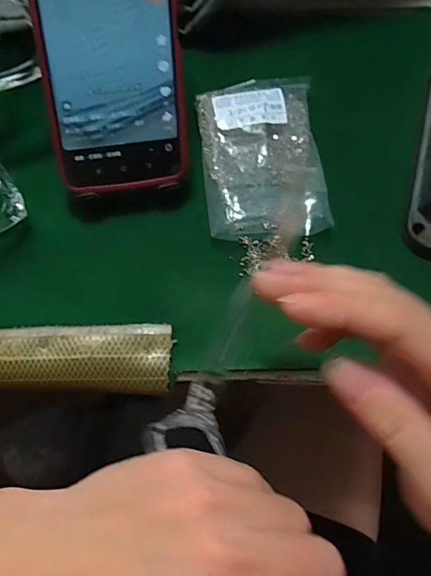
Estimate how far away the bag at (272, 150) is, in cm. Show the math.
Edges: (247, 81), (265, 238)
Actual size ≈ 10.5 cm
Size in the image = √((265 − 247)² + (238 − 81)²) = 158 px
Focal length ≈ 470 px
Distance = focal length × actual size / size in the image = 470 × 10.5 / 158 = 31.2 cm
